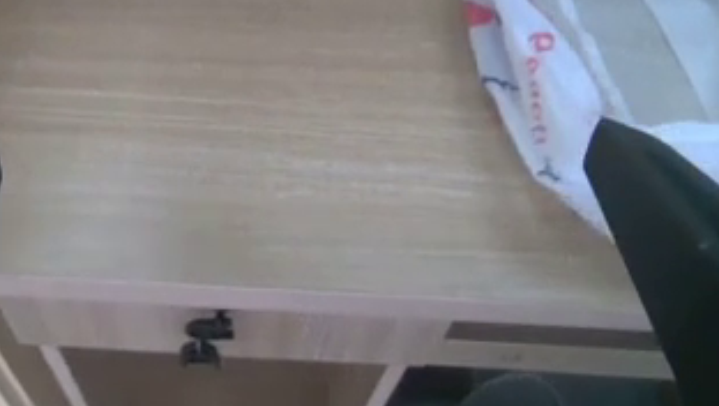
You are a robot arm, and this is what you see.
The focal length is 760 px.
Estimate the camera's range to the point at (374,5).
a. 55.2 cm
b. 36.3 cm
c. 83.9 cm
a
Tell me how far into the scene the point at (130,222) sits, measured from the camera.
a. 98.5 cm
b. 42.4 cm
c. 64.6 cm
b
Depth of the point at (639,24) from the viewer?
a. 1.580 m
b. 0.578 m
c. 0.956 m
b
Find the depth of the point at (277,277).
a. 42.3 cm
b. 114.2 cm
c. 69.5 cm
a
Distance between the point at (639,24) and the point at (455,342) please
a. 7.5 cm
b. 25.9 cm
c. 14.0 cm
b
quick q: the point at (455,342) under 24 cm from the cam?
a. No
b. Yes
a
